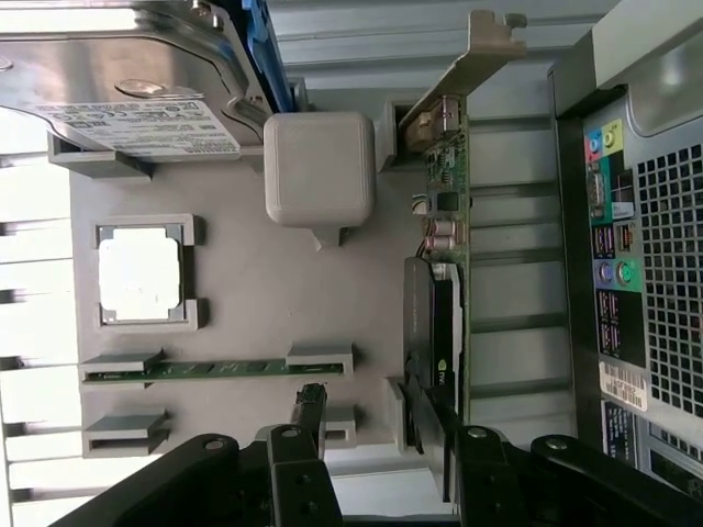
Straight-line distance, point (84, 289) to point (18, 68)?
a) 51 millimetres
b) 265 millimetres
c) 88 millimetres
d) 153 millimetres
d

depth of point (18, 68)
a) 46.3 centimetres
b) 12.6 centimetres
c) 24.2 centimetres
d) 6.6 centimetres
b

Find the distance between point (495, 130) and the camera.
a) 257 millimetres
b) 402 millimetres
a

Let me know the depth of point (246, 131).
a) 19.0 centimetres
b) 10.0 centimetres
a

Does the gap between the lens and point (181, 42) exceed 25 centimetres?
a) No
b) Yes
a

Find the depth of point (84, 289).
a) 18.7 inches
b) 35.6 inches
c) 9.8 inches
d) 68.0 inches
c

